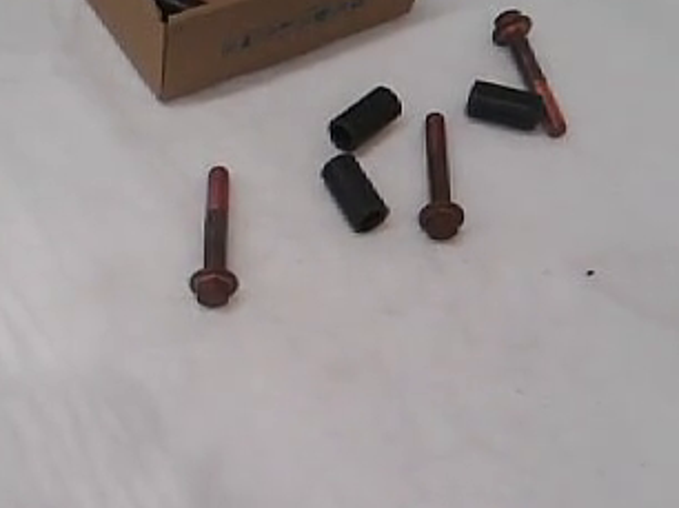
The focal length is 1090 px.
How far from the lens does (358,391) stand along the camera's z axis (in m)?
0.463

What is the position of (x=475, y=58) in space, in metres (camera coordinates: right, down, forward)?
(0.071, -0.102, 0.588)

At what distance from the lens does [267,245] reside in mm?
498

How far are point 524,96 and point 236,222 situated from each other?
6.38 inches

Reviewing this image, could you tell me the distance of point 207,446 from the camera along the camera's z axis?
17.18 inches

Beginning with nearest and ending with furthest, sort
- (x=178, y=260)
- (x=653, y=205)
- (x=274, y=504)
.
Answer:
1. (x=274, y=504)
2. (x=178, y=260)
3. (x=653, y=205)

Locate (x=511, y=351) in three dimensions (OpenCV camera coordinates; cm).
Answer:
(7.5, 4.3, 48.8)

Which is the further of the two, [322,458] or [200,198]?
[200,198]

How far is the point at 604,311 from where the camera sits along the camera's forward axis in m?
0.509

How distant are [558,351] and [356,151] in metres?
0.137

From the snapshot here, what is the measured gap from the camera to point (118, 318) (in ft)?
1.517

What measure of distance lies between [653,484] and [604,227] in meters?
0.131

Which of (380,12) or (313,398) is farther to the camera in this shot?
(380,12)

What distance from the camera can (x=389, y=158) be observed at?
540 mm

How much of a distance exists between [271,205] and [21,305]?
0.410 ft

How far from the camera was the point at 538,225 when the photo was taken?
531 mm

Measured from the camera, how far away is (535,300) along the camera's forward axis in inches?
19.90

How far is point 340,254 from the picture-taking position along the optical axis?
1.649 ft

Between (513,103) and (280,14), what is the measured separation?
123 millimetres

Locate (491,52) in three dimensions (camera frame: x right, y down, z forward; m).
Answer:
(0.079, -0.106, 0.593)

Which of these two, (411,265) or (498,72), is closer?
(411,265)

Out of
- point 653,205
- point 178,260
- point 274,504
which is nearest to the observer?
point 274,504

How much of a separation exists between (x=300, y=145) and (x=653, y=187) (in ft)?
0.574
